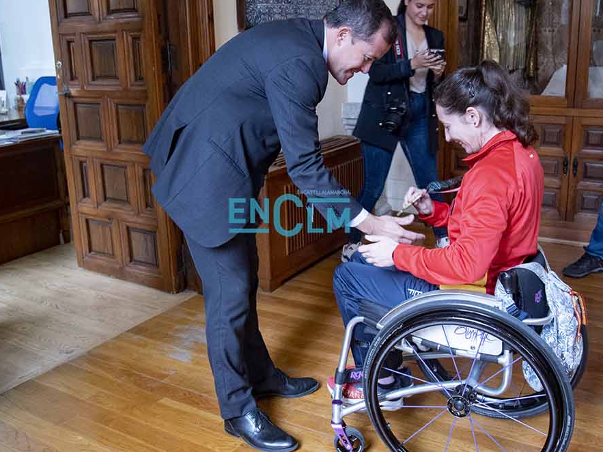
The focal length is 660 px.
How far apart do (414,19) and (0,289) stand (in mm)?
2479

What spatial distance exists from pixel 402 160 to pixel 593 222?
1177 mm

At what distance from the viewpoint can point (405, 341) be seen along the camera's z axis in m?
1.71

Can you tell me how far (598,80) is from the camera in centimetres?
372

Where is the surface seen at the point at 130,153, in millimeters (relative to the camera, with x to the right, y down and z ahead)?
(-830, -352, 3163)

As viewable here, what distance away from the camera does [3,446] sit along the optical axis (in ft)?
6.65

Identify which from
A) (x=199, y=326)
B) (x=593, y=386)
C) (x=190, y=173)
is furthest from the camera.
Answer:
(x=199, y=326)

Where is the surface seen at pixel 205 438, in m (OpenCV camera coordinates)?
(-0.30, 0.66, 2.05)

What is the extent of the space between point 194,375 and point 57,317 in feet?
3.03

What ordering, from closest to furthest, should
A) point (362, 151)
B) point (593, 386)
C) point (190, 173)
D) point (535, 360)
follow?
1. point (535, 360)
2. point (190, 173)
3. point (593, 386)
4. point (362, 151)

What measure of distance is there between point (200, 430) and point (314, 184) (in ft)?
3.00

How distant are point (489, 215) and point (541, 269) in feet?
0.76

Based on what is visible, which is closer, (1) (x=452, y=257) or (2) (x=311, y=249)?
(1) (x=452, y=257)

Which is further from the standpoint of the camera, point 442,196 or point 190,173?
point 442,196

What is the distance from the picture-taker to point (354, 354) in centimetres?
196

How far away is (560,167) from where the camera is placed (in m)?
3.84

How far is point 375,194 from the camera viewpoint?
3.31 m

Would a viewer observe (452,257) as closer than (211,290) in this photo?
Yes

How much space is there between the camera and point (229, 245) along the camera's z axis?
1900 millimetres

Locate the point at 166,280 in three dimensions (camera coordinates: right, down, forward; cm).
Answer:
(-66, 27, 322)

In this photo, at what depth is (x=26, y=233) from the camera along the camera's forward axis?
390 centimetres

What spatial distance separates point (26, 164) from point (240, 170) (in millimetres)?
2533

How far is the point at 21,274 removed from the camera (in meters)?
3.58
